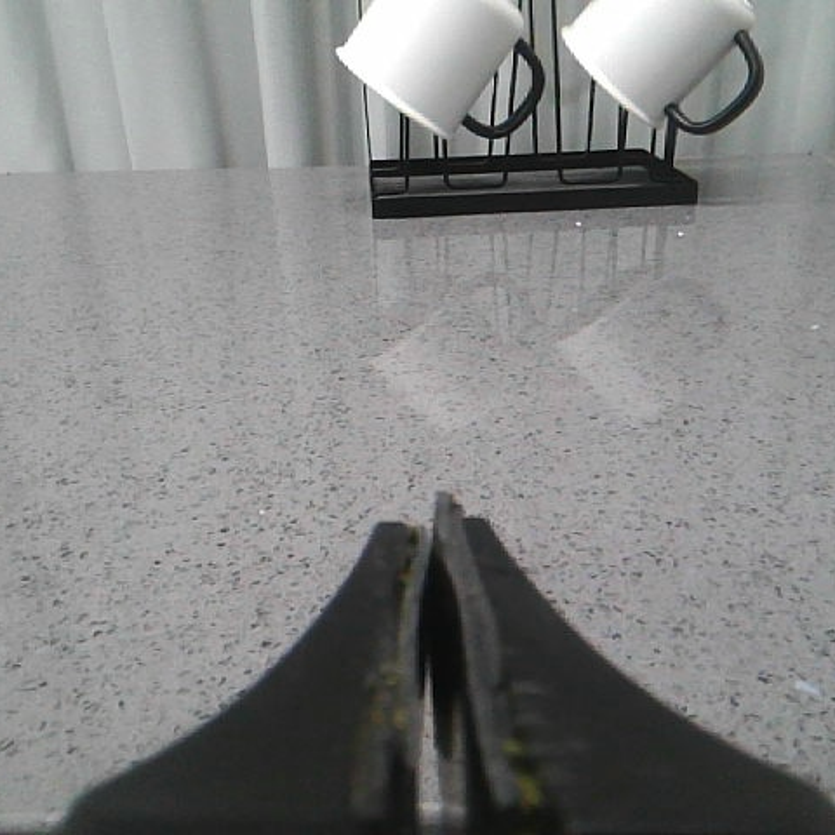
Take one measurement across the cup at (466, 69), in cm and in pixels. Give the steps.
Real size ≈ 12.4 cm
Endpoints: (350, 69), (541, 69)
Apparent size = 541 - 350 = 191 px
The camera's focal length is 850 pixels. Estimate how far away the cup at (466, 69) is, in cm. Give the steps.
Depth = focal length · real size / apparent size = 850 · 12.4 / 191 = 55.2 cm
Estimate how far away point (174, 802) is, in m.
0.06
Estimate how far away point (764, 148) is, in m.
0.75
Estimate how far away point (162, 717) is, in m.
0.20
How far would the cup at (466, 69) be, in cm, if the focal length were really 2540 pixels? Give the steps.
Depth = focal length · real size / apparent size = 2540 · 12.4 / 191 = 164.9 cm
